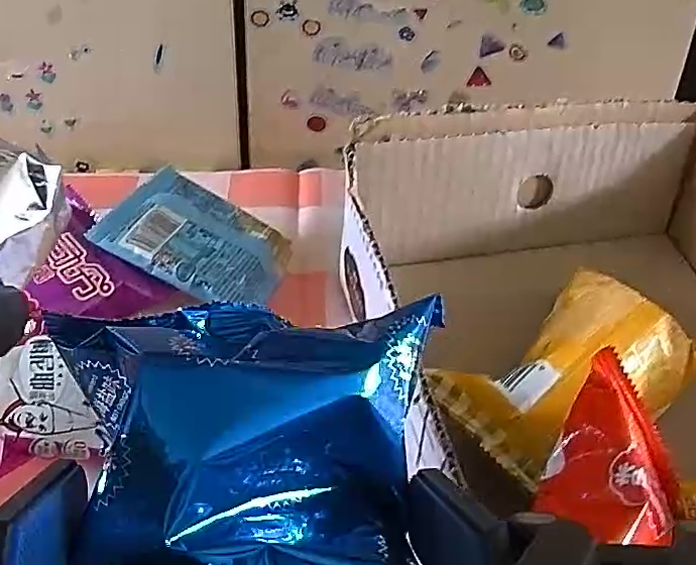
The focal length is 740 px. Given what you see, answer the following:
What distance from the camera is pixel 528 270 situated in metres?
0.36

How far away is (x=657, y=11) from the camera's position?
0.38m

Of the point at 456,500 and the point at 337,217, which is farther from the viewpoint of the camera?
the point at 337,217

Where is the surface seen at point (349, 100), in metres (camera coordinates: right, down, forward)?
(0.002, -0.105, 0.425)

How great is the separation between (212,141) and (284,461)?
0.35 meters

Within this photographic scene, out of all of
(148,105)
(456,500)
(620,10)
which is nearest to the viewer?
(456,500)

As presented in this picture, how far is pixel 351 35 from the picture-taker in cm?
39.5

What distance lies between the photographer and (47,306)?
307 millimetres

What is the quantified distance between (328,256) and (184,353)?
0.26 m

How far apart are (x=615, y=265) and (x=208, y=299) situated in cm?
20.5

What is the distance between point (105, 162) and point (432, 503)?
1.252 ft

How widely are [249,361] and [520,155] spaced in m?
0.24

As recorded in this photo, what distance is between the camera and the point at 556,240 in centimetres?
37.4

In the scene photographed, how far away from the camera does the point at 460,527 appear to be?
0.11 metres

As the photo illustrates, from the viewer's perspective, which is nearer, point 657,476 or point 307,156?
point 657,476

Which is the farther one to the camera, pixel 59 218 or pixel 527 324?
pixel 527 324

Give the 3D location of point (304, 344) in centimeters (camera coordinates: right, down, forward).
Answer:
(-0.8, 1.1, 13.4)

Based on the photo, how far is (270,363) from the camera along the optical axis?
12.8cm

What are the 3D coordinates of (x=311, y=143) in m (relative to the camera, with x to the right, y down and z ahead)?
(-0.021, -0.083, 0.445)

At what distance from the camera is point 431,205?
33.7 centimetres

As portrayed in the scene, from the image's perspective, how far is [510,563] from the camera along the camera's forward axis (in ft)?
0.31

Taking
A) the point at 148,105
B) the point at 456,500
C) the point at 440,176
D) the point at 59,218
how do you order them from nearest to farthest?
the point at 456,500, the point at 59,218, the point at 440,176, the point at 148,105
